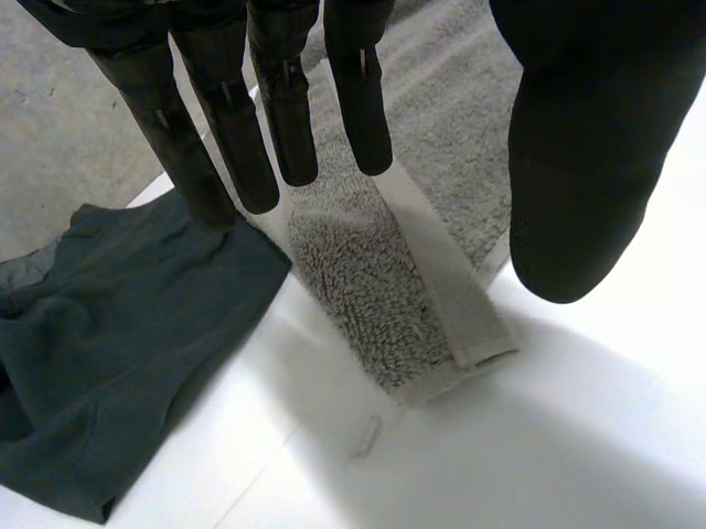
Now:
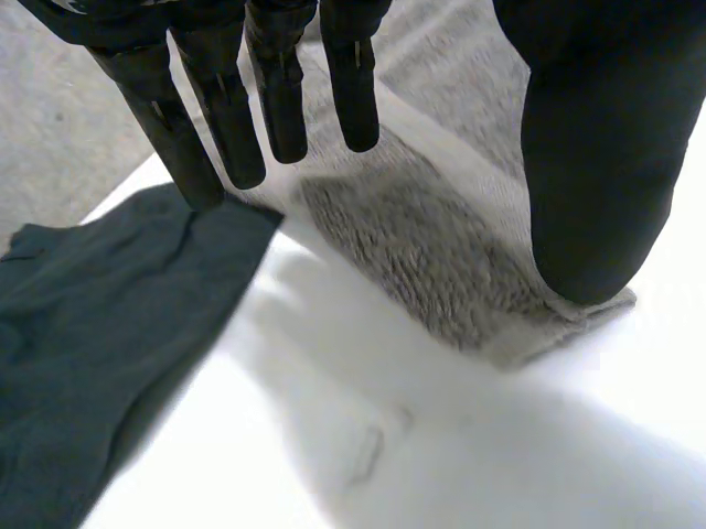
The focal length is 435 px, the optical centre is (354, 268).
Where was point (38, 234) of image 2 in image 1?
[94, 214]
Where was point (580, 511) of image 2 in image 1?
[520, 491]
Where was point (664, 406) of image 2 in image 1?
[597, 417]
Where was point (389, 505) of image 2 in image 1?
[382, 475]
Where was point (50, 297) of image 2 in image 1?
[112, 279]
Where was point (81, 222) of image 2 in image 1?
[130, 204]
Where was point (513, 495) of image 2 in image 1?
[473, 475]
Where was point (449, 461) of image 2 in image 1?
[429, 446]
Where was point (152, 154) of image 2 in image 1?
hidden
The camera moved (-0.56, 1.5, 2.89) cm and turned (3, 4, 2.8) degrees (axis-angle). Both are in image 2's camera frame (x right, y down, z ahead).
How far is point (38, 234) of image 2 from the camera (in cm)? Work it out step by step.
In image 1: (94, 214)
Lens distortion: small
Corrected for the turn = (94, 214) rotated by (-3, -4, -2.8) degrees = (50, 249)
Parallax in y = 249 - 234 = 15 px
Pixels from centre = 249 - 268 = -19 px
Depth = (focal length * move down - pixels from centre * move ahead) / parallax = (435 * 1.5 - (-19) * 2.89) / 15 = (652.5 - (-54.91)) / 15 = 707.41 / 15 = 47.2 cm
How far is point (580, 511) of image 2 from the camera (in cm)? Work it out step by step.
In image 1: (520, 491)
Lens distortion: small
Corrected for the turn = (520, 491) rotated by (-3, -4, -2.8) degrees = (501, 507)
Parallax in x = 501 - 580 = -79 px
Pixels from centre = 501 - 354 = 147 px
Depth = (focal length * move right - pixels from centre * move ahead) / parallax = (435 * (-0.56) - 147 * 2.89) / (-79) = (-243.6 - 424.83) / (-79) = -668.43 / (-79) = 8.5 cm
